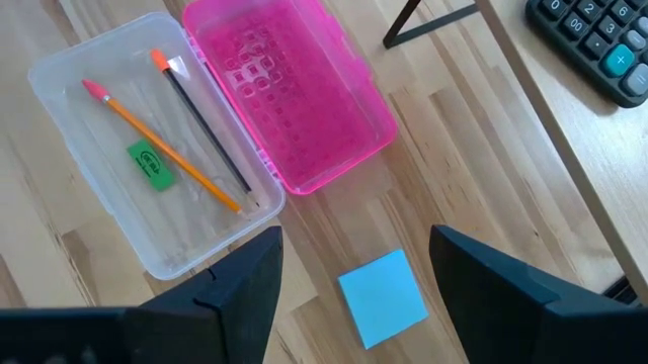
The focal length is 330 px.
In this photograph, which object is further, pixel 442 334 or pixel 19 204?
pixel 442 334

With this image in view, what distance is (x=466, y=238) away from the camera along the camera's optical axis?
9.3 centimetres

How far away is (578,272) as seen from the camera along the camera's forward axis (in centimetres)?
40.5

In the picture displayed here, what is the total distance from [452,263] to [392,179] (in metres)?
0.28

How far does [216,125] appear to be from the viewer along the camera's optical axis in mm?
328

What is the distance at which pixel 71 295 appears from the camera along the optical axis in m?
0.28

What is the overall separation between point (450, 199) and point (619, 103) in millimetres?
173

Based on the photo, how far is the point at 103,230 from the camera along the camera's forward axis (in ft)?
0.98

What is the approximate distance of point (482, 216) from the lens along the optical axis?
38.6cm

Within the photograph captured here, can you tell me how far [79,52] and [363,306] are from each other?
0.36 meters

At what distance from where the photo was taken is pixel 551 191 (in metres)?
0.41

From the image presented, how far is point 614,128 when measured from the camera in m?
0.25

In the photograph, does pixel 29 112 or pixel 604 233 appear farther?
pixel 29 112

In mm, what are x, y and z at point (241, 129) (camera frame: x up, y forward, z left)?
(51, 308, 82)

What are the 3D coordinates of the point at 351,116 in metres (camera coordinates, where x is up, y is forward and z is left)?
(0.075, 0.363, -0.026)

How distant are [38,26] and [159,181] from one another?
7.48 inches

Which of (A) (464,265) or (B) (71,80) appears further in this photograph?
(B) (71,80)

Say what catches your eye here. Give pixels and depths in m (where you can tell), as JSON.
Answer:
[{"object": "clear box tray", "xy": [61, 91]}, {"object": "light-blue square", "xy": [383, 297], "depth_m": 0.344}]
